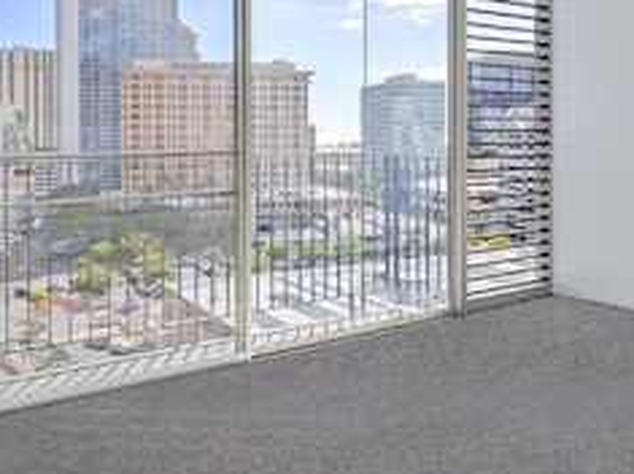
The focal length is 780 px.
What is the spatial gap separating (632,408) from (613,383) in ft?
0.99

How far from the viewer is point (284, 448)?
2866 mm

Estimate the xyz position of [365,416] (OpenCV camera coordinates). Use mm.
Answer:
(196, 687, 3159)

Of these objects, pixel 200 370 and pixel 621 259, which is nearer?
pixel 200 370

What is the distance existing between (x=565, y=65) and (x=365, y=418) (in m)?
2.99

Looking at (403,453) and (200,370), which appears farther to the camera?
(200,370)

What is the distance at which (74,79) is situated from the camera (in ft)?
11.1

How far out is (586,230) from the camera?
198 inches

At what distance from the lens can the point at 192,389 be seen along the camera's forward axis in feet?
11.5

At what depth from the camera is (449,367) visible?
3749mm

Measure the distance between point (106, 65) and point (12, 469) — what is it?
1690mm

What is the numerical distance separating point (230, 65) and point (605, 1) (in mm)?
2534

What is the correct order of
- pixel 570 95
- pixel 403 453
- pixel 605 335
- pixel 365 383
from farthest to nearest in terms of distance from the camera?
pixel 570 95 > pixel 605 335 > pixel 365 383 > pixel 403 453

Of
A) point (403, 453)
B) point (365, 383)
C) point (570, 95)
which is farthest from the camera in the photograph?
point (570, 95)

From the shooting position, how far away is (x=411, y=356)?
3.94 m

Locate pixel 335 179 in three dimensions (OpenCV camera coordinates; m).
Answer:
(0.12, -0.36, 4.54)

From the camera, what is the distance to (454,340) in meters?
4.21

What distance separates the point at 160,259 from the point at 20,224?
68cm

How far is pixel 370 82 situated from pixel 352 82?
0.46 feet

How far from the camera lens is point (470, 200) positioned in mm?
4765

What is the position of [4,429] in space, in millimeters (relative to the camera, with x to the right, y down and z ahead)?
(-1181, 711, 3088)

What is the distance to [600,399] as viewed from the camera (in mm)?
3276

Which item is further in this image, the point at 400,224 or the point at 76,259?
the point at 400,224
